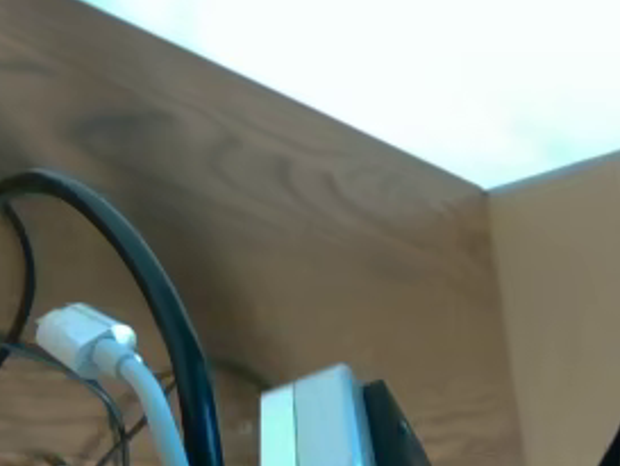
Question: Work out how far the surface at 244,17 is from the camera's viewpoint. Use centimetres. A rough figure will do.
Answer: 58 centimetres

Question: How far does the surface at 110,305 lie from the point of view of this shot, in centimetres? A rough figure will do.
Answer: 48 centimetres

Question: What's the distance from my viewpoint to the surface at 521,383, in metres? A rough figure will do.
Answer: 0.99 metres

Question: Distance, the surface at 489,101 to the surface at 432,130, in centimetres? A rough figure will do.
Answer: 7 centimetres

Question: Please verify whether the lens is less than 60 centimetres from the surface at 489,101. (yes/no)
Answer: no

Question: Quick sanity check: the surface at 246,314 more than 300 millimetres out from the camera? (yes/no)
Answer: yes

